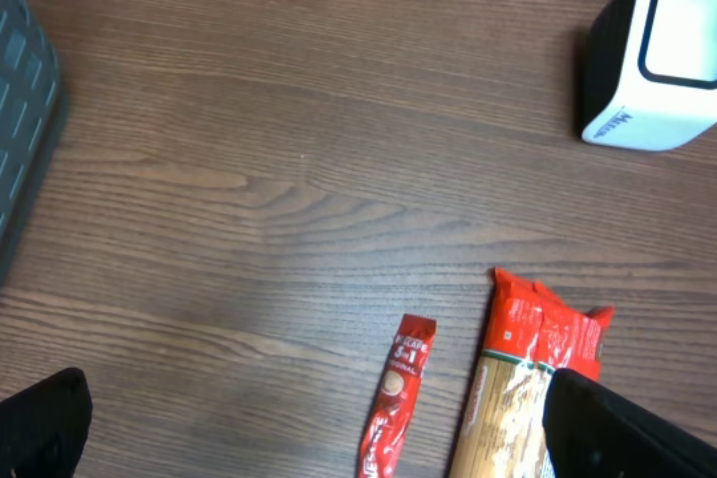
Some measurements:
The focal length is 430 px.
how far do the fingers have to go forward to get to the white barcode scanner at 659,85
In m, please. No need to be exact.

0.27

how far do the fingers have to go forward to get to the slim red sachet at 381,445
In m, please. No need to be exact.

0.14

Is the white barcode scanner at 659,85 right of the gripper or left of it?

right

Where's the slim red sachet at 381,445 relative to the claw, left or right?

right

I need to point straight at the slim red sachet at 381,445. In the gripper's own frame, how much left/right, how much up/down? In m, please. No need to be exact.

right: 0.05 / down: 0.19

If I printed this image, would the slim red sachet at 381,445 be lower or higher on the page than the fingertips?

lower

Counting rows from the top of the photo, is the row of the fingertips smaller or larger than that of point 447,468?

smaller

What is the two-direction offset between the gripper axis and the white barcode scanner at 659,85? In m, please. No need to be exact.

right: 0.26 / up: 0.04

